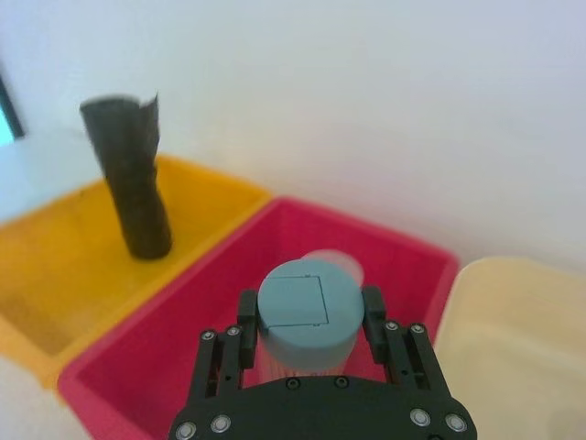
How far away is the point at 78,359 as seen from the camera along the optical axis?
21.3 cm

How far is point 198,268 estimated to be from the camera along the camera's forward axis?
0.923ft

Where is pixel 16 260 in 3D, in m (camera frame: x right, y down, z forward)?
(-0.258, 0.039, 0.333)

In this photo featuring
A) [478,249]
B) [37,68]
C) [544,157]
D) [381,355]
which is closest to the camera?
[381,355]

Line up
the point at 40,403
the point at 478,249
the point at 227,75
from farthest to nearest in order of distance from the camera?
the point at 227,75, the point at 478,249, the point at 40,403

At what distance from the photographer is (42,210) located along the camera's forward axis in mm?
341

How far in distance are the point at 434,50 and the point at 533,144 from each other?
115 mm

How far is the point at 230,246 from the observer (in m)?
0.306

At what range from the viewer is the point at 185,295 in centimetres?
27.2

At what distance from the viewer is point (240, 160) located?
47.9cm

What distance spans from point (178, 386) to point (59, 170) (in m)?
0.424

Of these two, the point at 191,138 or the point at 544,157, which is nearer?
the point at 544,157

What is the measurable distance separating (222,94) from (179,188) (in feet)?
0.410

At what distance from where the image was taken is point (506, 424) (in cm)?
25.8

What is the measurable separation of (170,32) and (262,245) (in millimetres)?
287

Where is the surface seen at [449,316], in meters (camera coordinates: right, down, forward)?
(0.131, 0.082, 0.303)

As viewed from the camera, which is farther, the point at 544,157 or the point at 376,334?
the point at 544,157

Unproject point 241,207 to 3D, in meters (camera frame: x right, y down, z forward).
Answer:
(-0.056, -0.013, 0.393)

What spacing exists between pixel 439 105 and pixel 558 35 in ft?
0.310

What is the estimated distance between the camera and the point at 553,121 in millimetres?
288

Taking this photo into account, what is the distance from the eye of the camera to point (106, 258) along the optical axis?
1.253 feet

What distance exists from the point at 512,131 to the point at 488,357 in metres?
0.192

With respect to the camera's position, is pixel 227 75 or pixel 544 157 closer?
pixel 544 157
